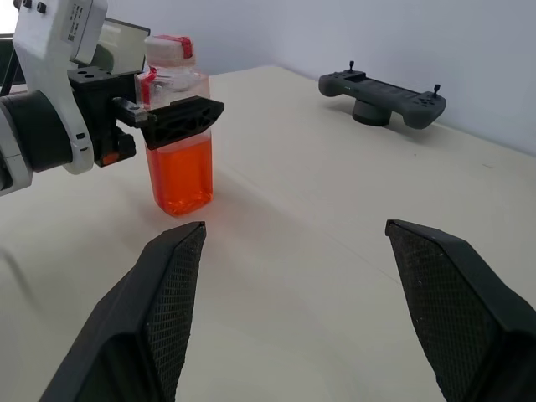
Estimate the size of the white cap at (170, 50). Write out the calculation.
Physical span ≈ 3.4 cm
Endpoints: (147, 52), (194, 50)
Apparent span = √((194 − 147)² + (52 − 50)²) = 47 px
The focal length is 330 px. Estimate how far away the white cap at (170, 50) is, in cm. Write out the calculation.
Depth = focal length × physical span ÷ apparent span = 330 × 3.4 ÷ 47 = 23.9 cm
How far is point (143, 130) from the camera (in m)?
0.23
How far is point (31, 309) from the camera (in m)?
0.23
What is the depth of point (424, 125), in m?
0.47
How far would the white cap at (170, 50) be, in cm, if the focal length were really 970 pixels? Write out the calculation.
Depth = focal length × physical span ÷ apparent span = 970 × 3.4 ÷ 47 = 70.2 cm
